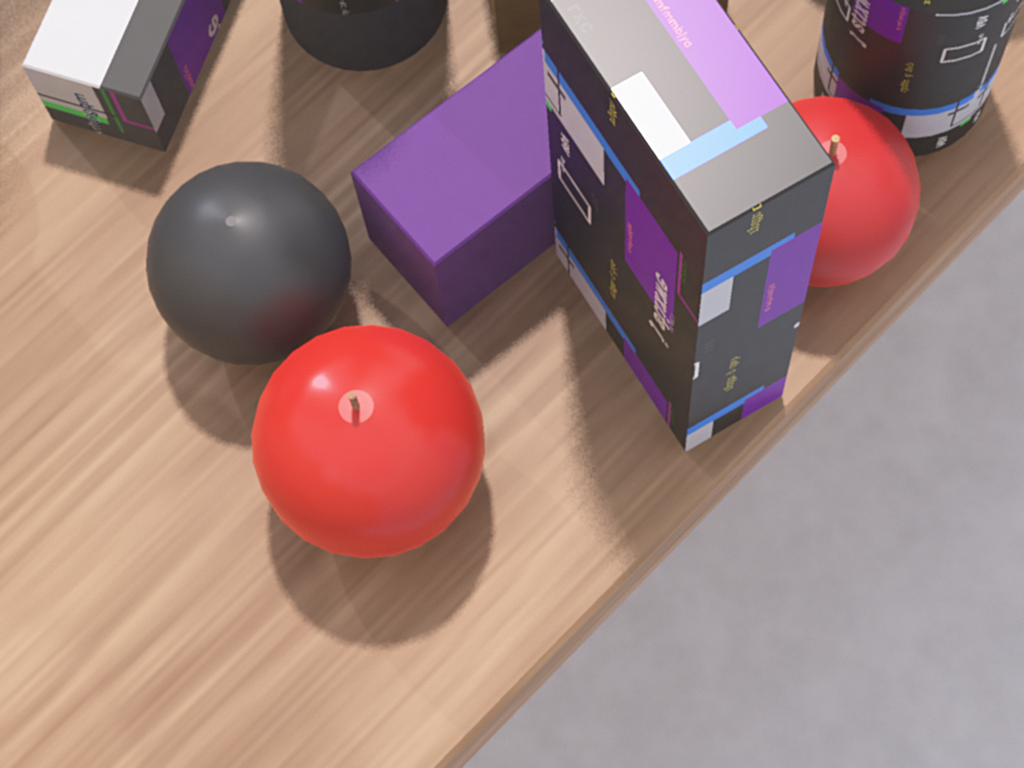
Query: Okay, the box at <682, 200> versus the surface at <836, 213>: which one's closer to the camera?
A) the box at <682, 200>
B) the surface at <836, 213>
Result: A
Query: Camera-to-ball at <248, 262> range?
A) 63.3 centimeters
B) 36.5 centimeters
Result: A
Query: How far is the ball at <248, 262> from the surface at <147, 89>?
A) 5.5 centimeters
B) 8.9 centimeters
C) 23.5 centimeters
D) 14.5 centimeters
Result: B
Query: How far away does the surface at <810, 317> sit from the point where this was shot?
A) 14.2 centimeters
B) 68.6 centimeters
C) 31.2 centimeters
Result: B
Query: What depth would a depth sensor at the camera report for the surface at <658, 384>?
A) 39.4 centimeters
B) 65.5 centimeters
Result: B
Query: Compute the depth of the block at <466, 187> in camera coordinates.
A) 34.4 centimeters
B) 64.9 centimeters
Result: B
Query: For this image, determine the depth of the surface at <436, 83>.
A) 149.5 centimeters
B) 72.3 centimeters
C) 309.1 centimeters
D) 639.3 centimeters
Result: B
